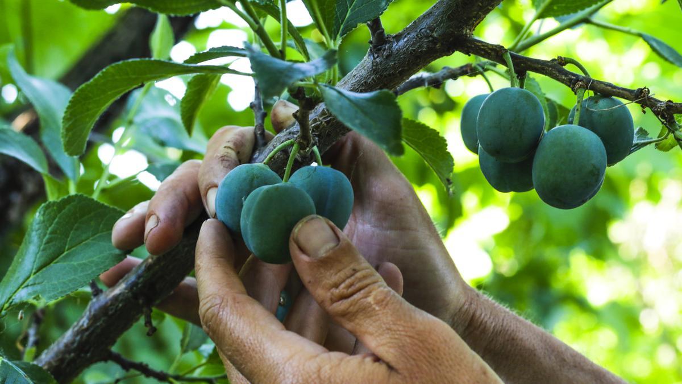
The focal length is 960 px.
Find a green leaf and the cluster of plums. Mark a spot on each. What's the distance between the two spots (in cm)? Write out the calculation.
Green leaf: pixel (113, 90), depth ≈ 47.0 cm
Cluster of plums: pixel (549, 151), depth ≈ 44.5 cm
Gap across the image ≈ 21.1 cm
Depth gap = 47.0 - 44.5 = 2.5 cm
Total distance = √(gap across the image² + depth gap²) = √(21.1² + 2.5²) = 21.2 cm
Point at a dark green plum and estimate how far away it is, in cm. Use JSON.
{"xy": [569, 166], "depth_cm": 43.9}
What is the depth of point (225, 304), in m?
0.464
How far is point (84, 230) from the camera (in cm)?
59.0
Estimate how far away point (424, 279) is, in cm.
63.1
